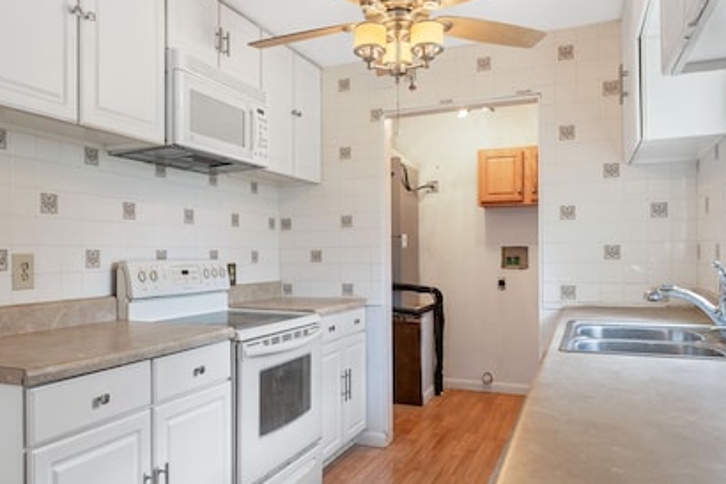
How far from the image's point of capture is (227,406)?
2046mm

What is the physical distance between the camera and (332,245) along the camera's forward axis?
11.6 feet

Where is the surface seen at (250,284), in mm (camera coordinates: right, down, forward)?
(-670, 253, 3298)

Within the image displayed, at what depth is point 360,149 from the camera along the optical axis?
3526mm

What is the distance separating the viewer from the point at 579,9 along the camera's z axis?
2.87 meters

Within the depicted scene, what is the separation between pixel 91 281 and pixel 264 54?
151 centimetres

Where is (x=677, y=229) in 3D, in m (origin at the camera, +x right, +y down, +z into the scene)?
(1.54, -0.06, 2.90)

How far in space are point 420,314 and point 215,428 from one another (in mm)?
2543

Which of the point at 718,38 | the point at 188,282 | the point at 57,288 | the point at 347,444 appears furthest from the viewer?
the point at 347,444

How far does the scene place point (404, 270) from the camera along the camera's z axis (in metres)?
4.70

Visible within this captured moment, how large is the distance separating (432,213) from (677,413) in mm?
4095

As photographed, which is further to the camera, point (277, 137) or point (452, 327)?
point (452, 327)

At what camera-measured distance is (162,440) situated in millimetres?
1710

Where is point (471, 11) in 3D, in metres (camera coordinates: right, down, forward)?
(0.52, -1.12, 2.84)

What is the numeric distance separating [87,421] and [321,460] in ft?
5.04

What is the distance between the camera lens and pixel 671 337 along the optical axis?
2145 mm

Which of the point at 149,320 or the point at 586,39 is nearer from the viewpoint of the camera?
the point at 149,320

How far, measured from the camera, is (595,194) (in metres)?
3.05

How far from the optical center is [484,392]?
4.76m

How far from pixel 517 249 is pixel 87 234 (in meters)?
3.51

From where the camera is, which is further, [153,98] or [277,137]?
[277,137]

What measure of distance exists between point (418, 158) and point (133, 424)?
3900 mm

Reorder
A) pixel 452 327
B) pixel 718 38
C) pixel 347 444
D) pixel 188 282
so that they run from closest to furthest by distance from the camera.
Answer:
pixel 718 38
pixel 188 282
pixel 347 444
pixel 452 327
